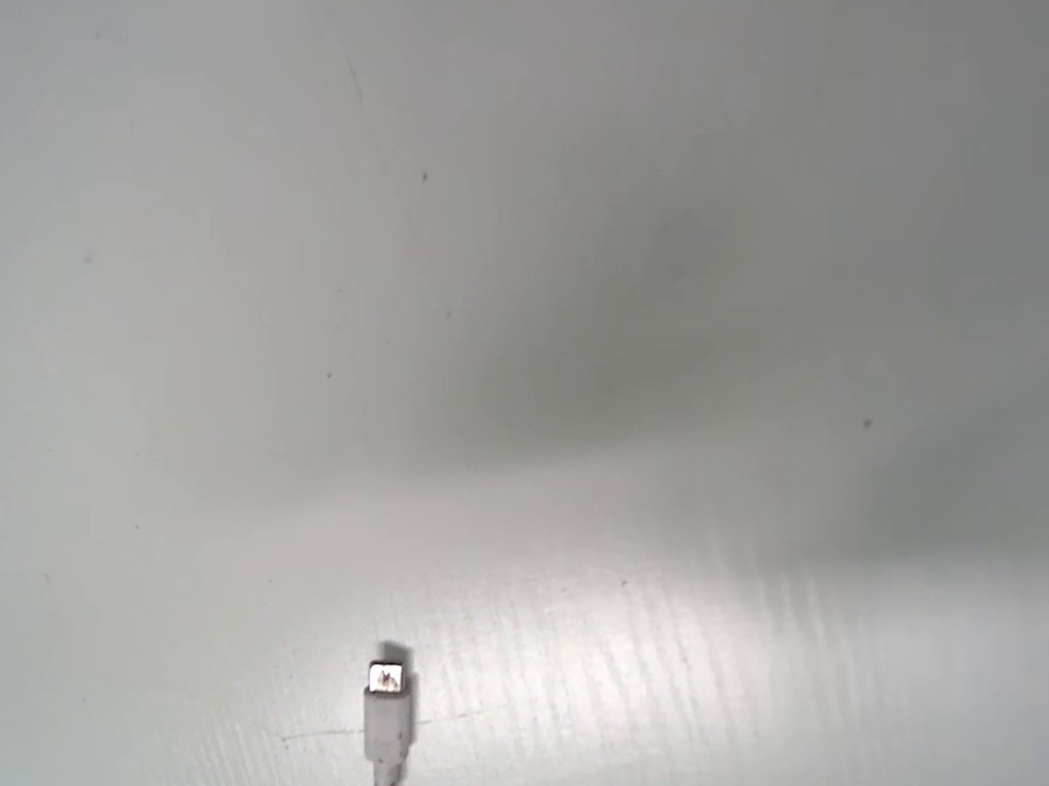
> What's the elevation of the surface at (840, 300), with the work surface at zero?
0.0 cm
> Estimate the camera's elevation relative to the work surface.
13.8 cm
